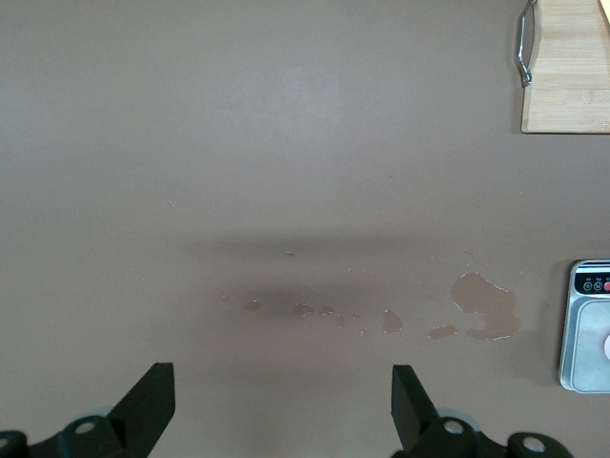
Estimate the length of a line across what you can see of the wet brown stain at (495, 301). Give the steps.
True size ≈ 7.0 cm
Edge pixels: (469, 312), (513, 295)
Size in the image = sqrt((513 - 469)^2 + (312 - 295)^2) = 47 px
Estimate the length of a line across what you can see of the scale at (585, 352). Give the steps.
True size ≈ 19.8 cm
Edge pixels: (584, 260), (584, 392)
Size in the image = 392 - 260 = 132 px
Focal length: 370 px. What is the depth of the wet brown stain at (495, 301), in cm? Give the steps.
Distance = focal length * true size / size in the image = 370 * 7.0 / 47 = 55.1 cm
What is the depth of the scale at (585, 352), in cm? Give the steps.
Distance = focal length * true size / size in the image = 370 * 19.8 / 132 = 55.5 cm
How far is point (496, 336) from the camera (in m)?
0.560
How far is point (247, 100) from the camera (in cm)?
49.1
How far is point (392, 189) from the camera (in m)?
0.516
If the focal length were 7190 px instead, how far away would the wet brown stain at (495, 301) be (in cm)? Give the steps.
Distance = focal length * true size / size in the image = 7190 * 7.0 / 47 = 1070.9 cm
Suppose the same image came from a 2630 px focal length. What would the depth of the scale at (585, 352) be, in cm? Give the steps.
Distance = focal length * true size / size in the image = 2630 * 19.8 / 132 = 394.5 cm
